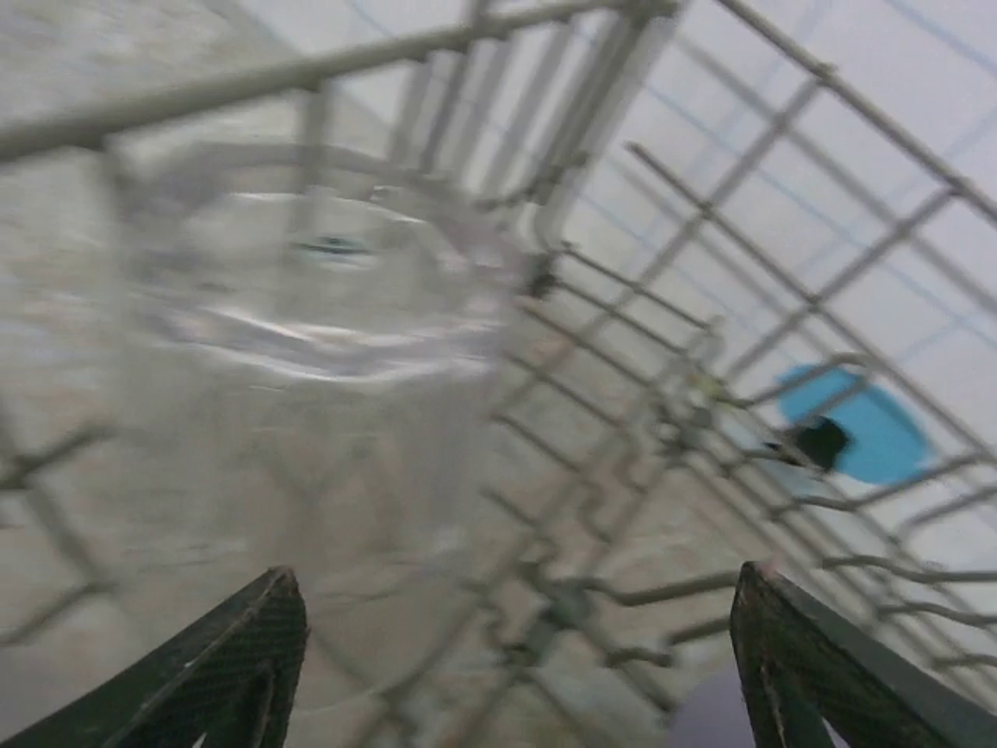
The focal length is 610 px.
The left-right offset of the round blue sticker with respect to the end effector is 0.197 m right.
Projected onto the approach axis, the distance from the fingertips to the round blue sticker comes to 0.217 m.
